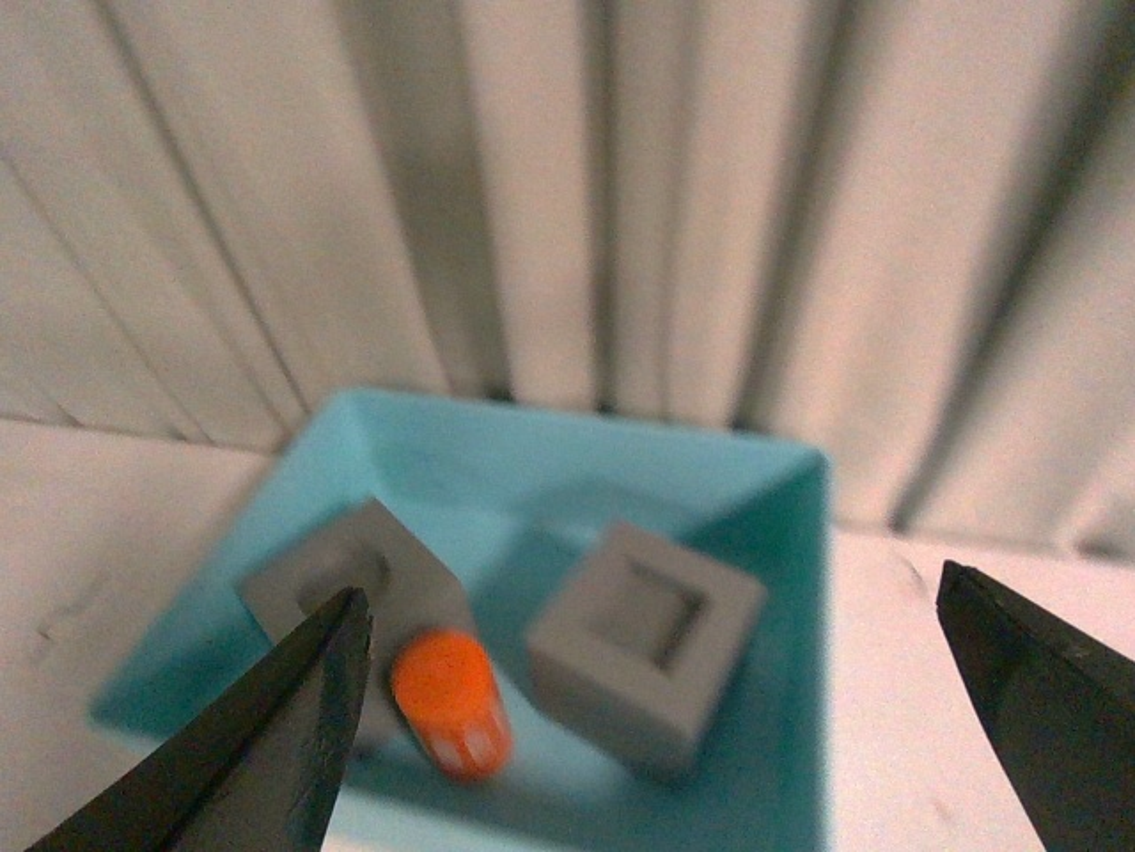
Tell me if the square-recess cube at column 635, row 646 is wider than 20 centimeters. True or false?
False.
